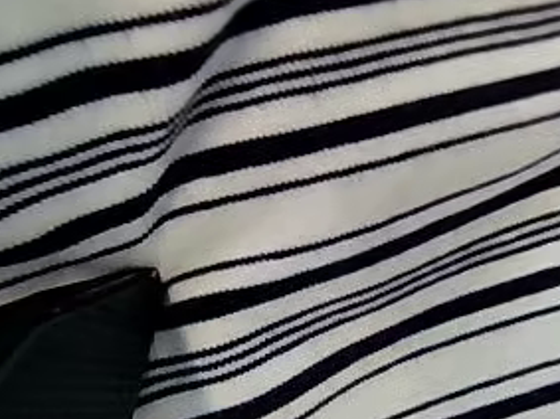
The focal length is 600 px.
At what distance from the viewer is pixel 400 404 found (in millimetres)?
113

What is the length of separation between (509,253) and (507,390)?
30 millimetres

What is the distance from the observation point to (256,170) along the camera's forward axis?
3.75 inches

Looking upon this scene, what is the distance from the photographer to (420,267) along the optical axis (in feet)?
0.351

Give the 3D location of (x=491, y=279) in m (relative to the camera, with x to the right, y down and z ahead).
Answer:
(0.041, 0.014, 0.112)

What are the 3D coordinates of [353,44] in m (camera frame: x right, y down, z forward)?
(0.011, -0.025, 0.091)

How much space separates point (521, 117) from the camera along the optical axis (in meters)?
0.101

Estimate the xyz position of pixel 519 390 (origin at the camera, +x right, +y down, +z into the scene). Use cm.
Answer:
(5.0, 3.8, 11.8)

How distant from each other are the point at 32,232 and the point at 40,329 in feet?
0.063

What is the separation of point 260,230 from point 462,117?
0.038m

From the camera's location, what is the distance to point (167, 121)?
0.281ft

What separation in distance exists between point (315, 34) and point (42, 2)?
1.36 inches

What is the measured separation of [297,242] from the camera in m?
0.099

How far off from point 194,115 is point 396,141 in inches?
1.23

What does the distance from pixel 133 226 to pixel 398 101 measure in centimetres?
4.5

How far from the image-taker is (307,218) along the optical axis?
0.322 feet

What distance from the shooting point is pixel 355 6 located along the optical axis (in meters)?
0.089

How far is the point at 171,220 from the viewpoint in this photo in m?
0.096
